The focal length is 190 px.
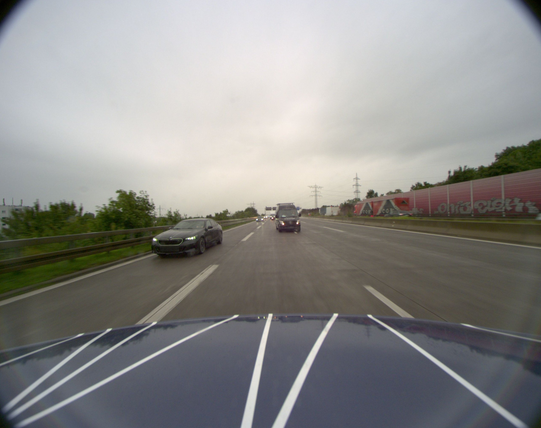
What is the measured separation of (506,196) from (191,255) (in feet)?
128

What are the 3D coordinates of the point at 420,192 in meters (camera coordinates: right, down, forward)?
(31.64, -4.54, 40.51)

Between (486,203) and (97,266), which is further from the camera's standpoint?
(486,203)

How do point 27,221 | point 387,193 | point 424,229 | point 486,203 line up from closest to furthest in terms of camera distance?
point 424,229 < point 27,221 < point 486,203 < point 387,193

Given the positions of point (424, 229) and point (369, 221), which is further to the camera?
point (369, 221)

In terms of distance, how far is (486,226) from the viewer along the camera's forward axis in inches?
381

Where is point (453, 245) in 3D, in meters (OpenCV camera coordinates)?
(8.25, 1.44, 8.62)

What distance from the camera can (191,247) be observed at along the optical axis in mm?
7662

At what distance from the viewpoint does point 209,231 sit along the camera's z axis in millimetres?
9226

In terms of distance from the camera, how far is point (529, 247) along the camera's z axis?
7.86 meters

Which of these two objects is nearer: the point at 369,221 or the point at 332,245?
the point at 332,245

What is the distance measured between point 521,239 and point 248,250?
39.2 feet

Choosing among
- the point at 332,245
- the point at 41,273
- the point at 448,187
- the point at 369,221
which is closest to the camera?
the point at 41,273

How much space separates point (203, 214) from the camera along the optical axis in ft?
255

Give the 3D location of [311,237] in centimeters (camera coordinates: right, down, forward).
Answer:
(280, 164, 1312)

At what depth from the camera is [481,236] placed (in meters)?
9.80

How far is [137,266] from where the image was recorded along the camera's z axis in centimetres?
691

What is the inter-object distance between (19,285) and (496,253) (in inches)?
577

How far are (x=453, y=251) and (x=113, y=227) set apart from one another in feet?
64.6

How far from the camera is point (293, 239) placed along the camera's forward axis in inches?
489

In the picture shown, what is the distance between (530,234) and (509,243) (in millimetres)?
739

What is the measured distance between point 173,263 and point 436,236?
14.3m

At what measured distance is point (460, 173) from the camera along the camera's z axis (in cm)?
3617
